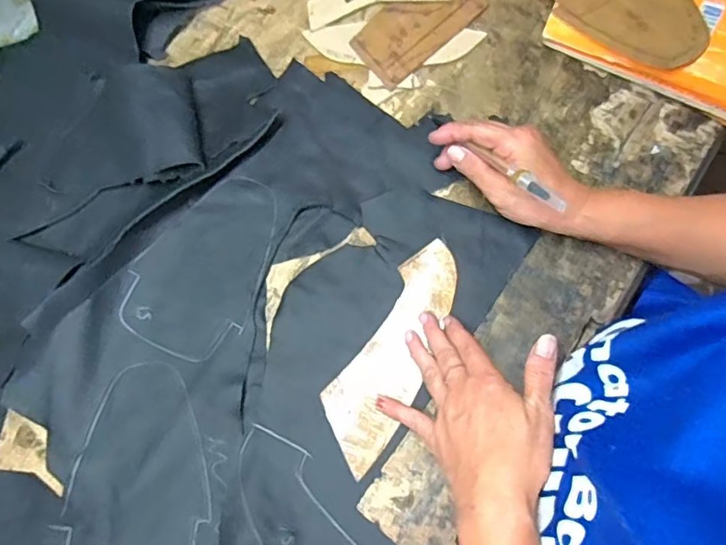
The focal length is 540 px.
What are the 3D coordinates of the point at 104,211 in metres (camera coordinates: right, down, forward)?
(-0.220, -0.052, 0.475)

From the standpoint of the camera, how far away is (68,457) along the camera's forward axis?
421mm

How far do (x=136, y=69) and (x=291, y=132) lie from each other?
144 mm

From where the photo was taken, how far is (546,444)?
0.330m

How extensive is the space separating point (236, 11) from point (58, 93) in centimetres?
18.3

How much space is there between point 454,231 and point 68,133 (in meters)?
0.353

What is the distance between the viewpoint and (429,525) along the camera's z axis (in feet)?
1.252

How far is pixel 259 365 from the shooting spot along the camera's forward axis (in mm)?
429

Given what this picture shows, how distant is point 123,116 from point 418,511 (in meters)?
0.411

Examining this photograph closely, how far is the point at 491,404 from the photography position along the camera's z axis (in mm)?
345

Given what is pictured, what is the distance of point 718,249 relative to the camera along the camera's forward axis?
1.204 ft

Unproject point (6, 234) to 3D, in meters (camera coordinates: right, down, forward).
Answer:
(-0.298, -0.032, 0.471)

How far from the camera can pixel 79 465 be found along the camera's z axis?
0.419 meters

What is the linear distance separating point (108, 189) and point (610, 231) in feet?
1.368

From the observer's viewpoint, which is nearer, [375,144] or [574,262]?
[574,262]

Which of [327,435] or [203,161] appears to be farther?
[203,161]

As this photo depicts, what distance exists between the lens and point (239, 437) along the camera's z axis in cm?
41.2

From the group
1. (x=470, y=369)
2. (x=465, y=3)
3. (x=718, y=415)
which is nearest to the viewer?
(x=718, y=415)

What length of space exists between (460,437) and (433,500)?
0.070m

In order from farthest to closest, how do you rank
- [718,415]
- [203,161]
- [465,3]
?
[465,3], [203,161], [718,415]

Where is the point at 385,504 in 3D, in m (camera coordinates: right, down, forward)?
(0.016, 0.168, 0.390)

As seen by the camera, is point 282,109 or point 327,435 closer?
point 327,435

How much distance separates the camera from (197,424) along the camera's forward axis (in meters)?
0.422
